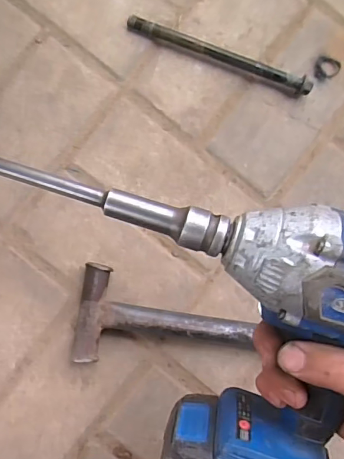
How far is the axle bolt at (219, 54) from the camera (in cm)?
45.6
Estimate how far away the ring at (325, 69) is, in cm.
46.8
